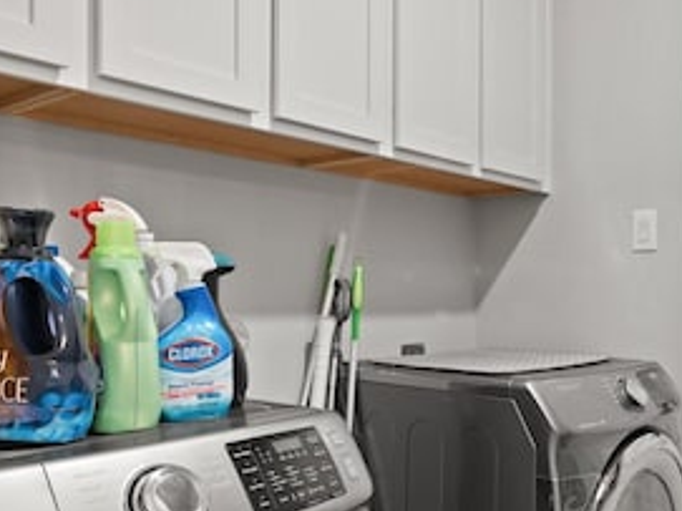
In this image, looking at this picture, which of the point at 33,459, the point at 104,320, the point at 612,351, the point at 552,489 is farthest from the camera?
the point at 612,351

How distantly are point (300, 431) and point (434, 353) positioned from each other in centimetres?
133

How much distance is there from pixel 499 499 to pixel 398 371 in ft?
1.40

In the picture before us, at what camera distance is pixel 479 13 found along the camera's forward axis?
7.41ft

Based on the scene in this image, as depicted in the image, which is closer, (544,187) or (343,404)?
(343,404)

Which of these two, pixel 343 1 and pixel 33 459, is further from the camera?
pixel 343 1

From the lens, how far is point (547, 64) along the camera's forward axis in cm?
252

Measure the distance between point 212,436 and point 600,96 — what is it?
1.79 m

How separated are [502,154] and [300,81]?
2.62 ft

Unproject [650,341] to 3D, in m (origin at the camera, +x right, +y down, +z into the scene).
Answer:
(0.92, 0.25, 2.27)

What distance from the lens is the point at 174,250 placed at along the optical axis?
1444 mm

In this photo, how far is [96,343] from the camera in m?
1.22

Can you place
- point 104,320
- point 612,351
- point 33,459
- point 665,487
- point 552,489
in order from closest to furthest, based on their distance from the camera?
1. point 33,459
2. point 104,320
3. point 552,489
4. point 665,487
5. point 612,351

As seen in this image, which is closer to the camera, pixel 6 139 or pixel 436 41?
pixel 6 139

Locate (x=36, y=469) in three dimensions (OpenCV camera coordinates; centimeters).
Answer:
(-33, 24, 92)

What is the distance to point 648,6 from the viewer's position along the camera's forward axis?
232 cm

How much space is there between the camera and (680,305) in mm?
2205

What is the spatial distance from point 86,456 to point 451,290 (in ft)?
5.85

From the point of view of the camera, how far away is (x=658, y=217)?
2.26 metres

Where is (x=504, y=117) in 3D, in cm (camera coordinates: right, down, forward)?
(49, -41, 234)

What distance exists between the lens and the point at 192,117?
5.27 feet

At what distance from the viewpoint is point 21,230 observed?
1.17 m

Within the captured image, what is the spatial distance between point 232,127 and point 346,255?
0.69 meters
